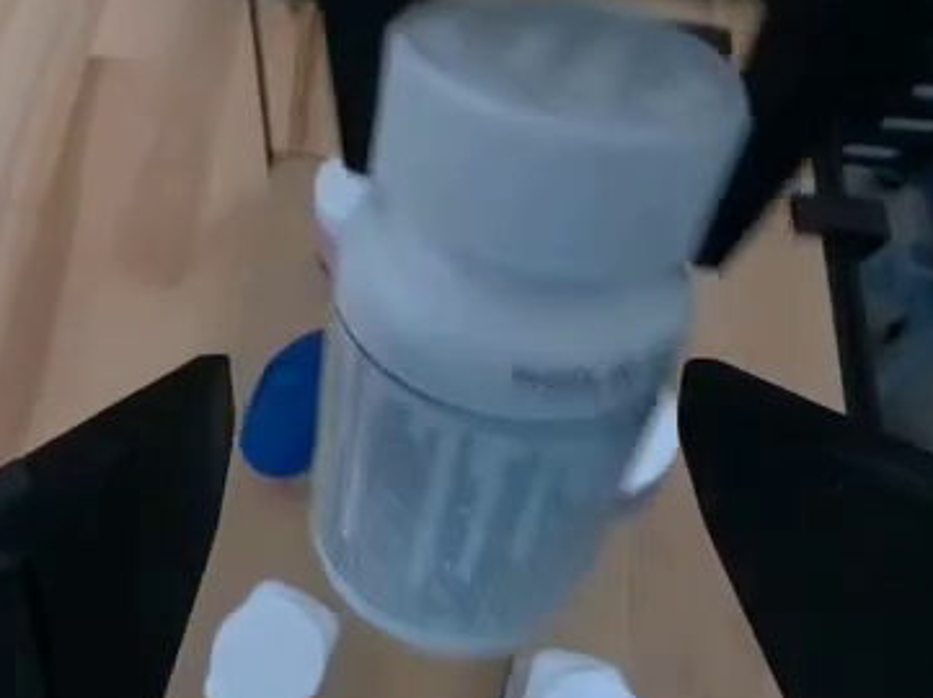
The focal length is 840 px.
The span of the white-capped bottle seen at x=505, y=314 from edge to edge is 5 centimetres.
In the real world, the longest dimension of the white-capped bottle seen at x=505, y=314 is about 10 centimetres.
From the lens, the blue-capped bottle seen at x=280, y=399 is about 32 centimetres away.
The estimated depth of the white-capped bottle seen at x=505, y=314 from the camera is 10 centimetres.
